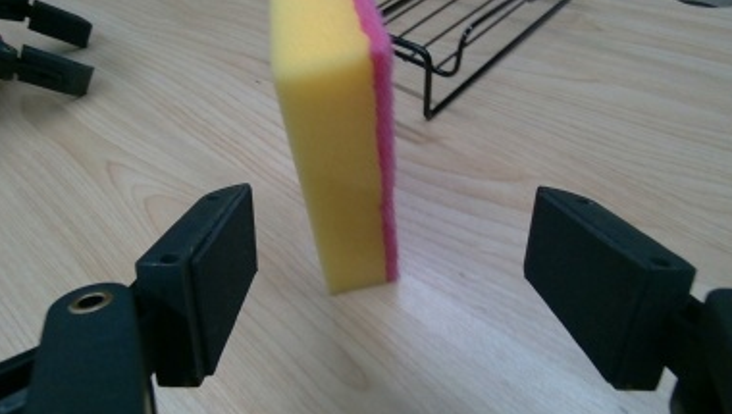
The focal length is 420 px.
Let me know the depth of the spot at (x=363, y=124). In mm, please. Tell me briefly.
111 millimeters, roughly.

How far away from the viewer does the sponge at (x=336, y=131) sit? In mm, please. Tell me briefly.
Somewhere near 111 millimeters.

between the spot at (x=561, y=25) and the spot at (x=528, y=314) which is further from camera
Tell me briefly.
Probably the spot at (x=561, y=25).

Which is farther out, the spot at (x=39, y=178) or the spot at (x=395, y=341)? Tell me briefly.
The spot at (x=39, y=178), by depth.

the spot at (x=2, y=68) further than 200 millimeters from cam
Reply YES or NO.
YES

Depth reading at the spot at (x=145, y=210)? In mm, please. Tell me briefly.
219 millimeters.

